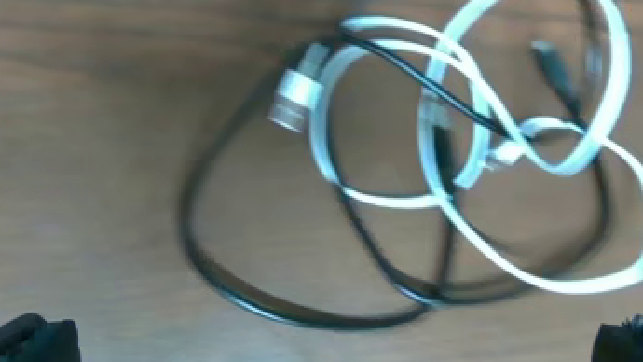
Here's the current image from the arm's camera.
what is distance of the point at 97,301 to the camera Approximately 10.0 inches.
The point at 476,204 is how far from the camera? Approximately 11.5 inches.
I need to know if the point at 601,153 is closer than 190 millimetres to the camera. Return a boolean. False
